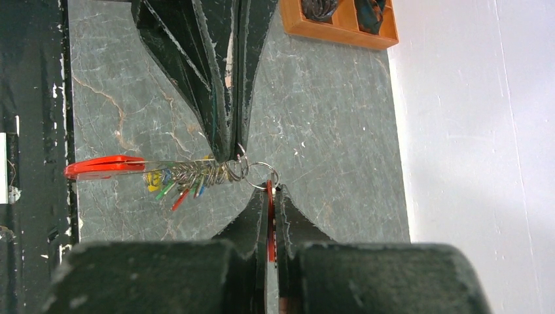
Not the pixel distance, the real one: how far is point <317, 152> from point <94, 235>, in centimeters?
38.1 centimeters
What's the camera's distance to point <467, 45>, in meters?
0.638 meters
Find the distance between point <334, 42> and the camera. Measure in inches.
24.4 inches
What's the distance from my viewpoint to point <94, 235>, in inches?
12.4 inches
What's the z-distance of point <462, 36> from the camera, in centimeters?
64.6 centimeters
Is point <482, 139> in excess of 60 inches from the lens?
No
